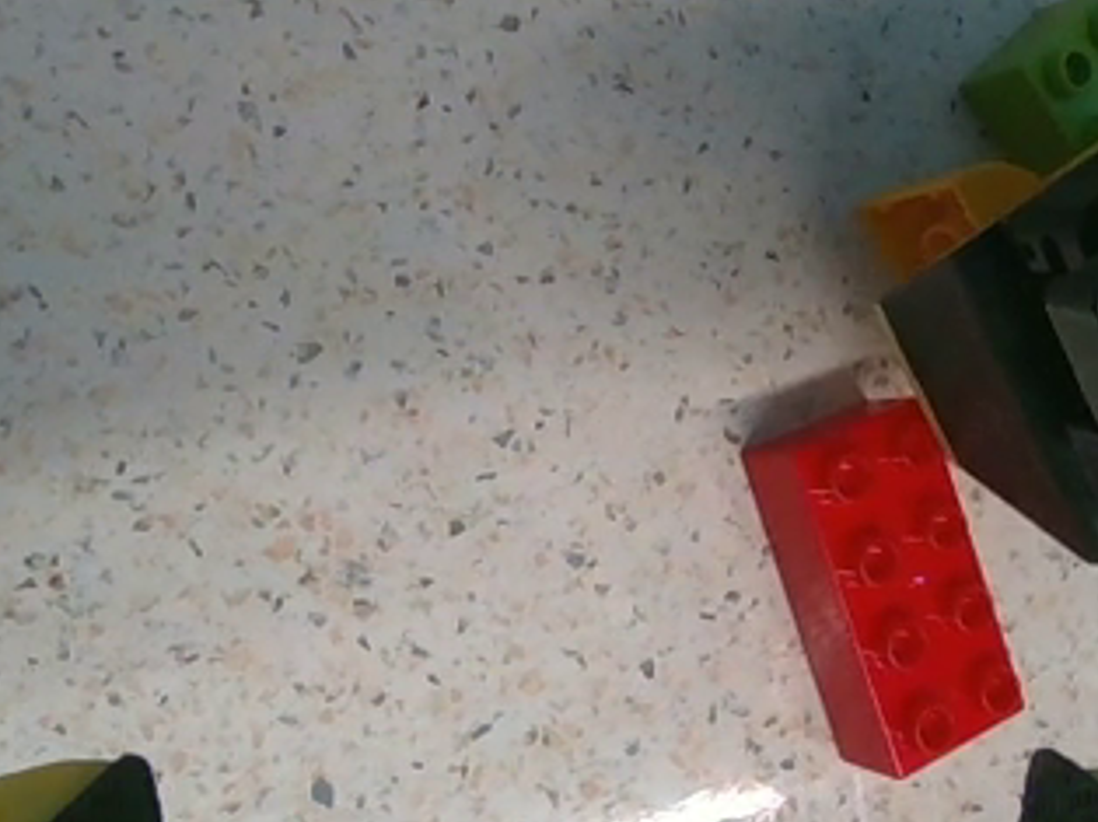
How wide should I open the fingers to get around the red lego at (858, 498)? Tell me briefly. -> Roughly 35 millimeters.
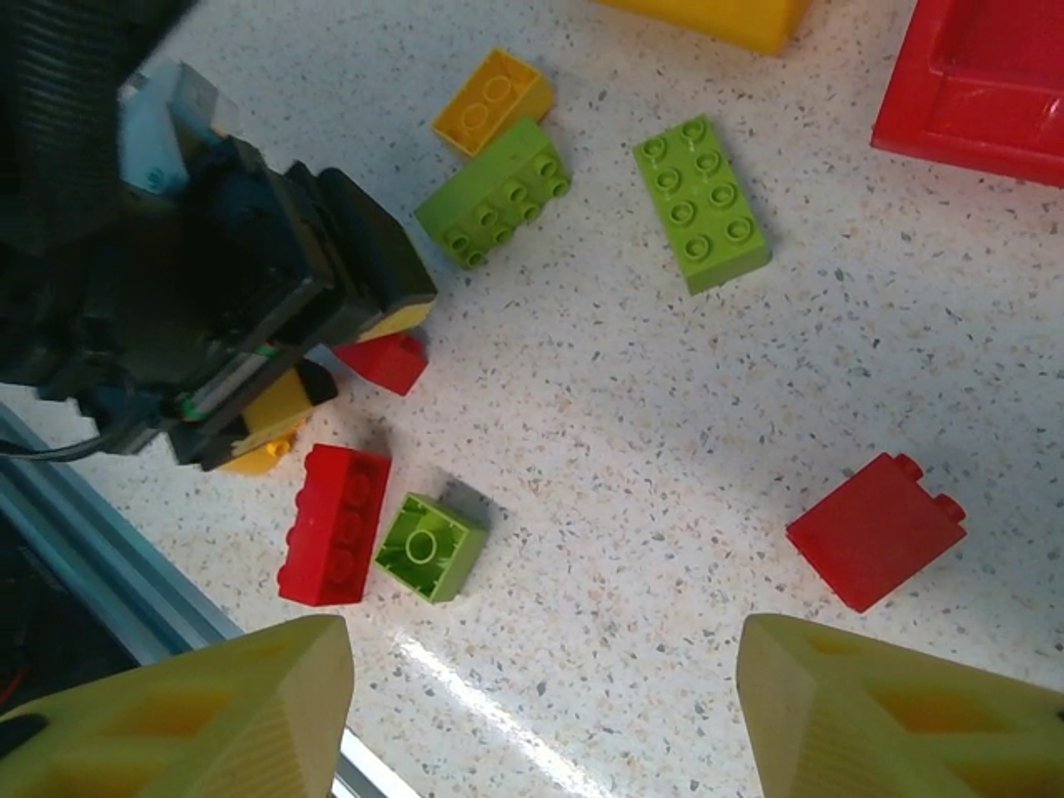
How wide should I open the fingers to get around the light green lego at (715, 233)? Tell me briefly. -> Roughly 31 millimeters.
